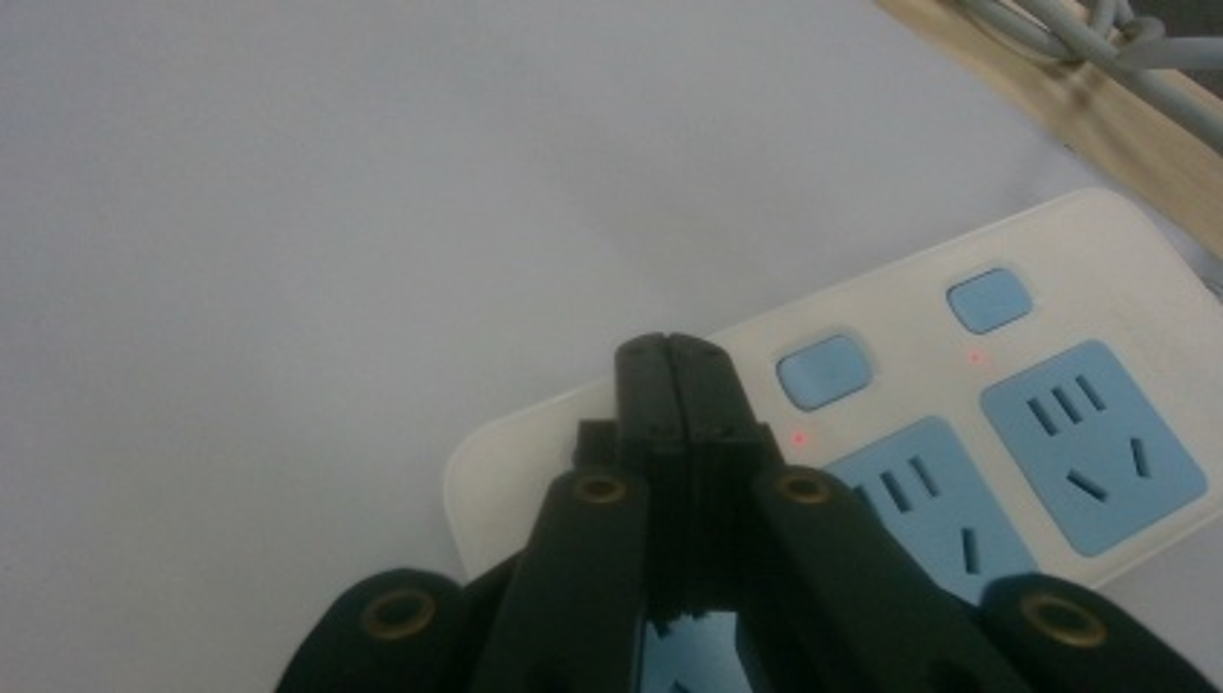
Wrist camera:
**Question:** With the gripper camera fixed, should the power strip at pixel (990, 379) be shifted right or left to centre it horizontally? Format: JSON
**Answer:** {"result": "left"}

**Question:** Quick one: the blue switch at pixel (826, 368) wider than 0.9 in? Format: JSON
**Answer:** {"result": false}

